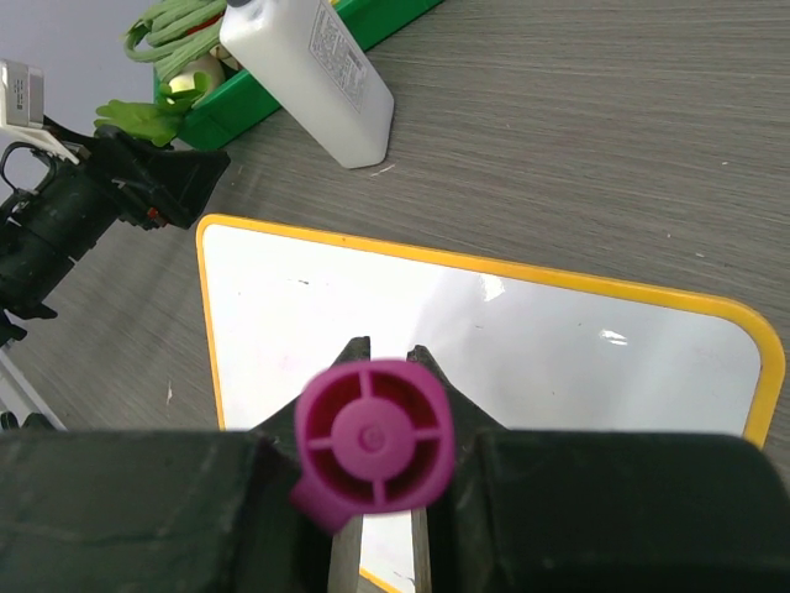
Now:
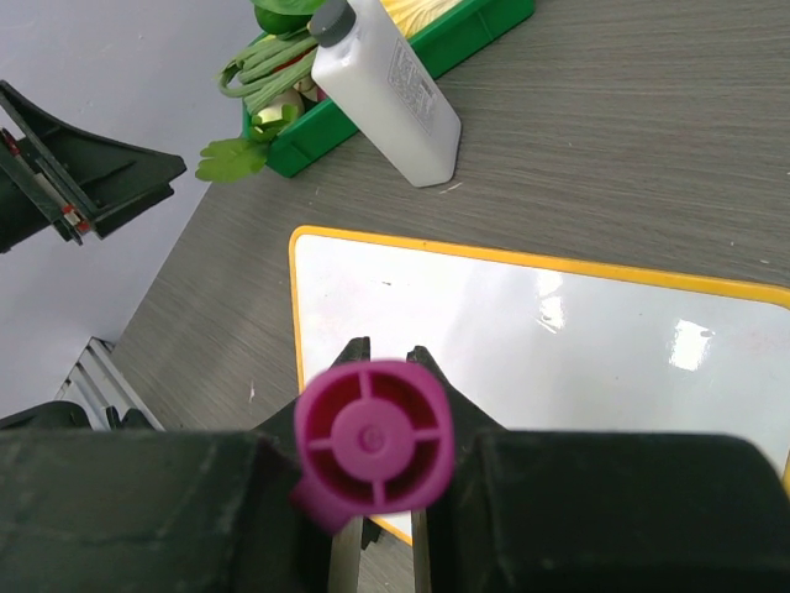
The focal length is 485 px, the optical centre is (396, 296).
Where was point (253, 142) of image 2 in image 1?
[164, 113]
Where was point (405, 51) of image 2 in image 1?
[329, 16]
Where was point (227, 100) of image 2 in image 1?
[135, 64]
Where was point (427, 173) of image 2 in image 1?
[357, 154]
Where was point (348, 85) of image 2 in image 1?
[263, 52]
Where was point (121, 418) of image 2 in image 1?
[21, 423]
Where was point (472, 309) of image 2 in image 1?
[397, 313]
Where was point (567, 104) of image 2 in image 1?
[504, 82]
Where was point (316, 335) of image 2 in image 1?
[230, 337]
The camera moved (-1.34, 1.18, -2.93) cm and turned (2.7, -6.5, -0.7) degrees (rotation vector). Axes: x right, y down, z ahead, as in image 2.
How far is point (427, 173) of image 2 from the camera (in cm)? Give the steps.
Match in image 1: (357, 154)
Lens distortion: small
With the camera's turn undone = (357, 154) rotated by (-2.7, 6.5, 0.7) degrees = (414, 179)
Shift in x = 414 - 427 = -13 px
Pixels from centre = 414 - 396 = 18 px
Depth = (focal length · move right - pixels from centre · move ahead) / shift = (485 · (-1.34) - 18 · (-2.93)) / (-13) = (-649.9 - (-52.74)) / (-13) = -597.16 / (-13) = 45.9 cm
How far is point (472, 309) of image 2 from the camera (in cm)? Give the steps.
Match in image 1: (397, 313)
Lens distortion: small
With the camera's turn undone = (397, 313) rotated by (-2.7, 6.5, 0.7) degrees = (452, 337)
Shift in y = 337 - 309 = 28 px
Pixels from centre = 337 - 296 = 41 px
Depth = (focal length · move down - pixels from centre · move ahead) / shift = (485 · 1.18 - 41 · (-2.93)) / 28 = (572.3 - (-120.13)) / 28 = 692.43 / 28 = 24.7 cm
